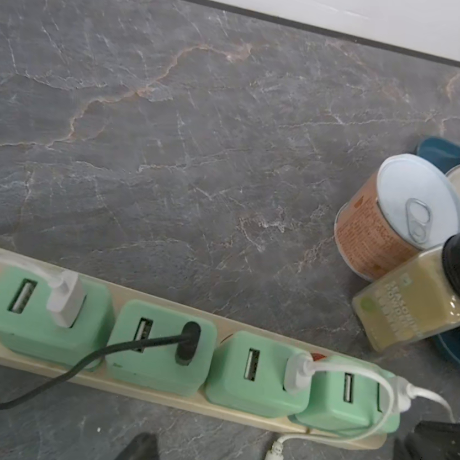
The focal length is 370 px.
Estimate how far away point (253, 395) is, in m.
0.154
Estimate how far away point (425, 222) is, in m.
0.258
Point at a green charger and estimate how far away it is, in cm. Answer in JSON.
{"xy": [246, 375], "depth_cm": 15.7}
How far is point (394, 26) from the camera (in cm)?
46.9
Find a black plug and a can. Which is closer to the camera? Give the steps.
Black plug: at (188, 348), depth ~ 14.5 cm
Can: at (401, 216), depth ~ 25.3 cm
Compare the depths: 14.5 < 25.3
Closer: black plug
